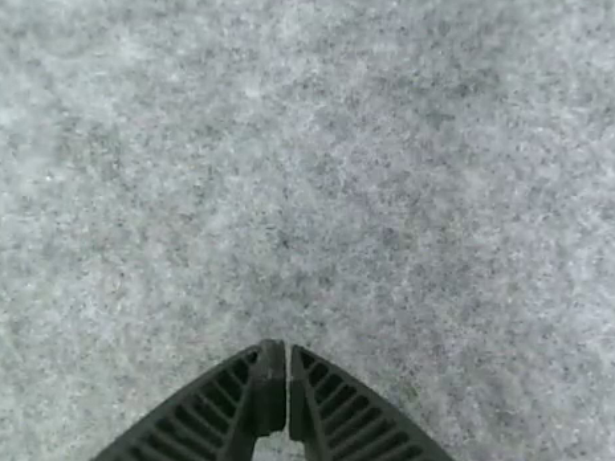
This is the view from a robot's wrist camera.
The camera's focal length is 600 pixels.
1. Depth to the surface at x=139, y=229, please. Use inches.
Roughly 5.6 inches.
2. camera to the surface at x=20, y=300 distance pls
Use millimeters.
141 millimeters or so.
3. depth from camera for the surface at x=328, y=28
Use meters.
Maybe 0.149 meters.
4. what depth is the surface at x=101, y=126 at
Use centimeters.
About 14.7 centimeters.
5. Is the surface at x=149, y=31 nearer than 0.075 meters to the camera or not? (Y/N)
N
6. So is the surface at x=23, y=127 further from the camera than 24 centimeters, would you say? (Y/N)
N
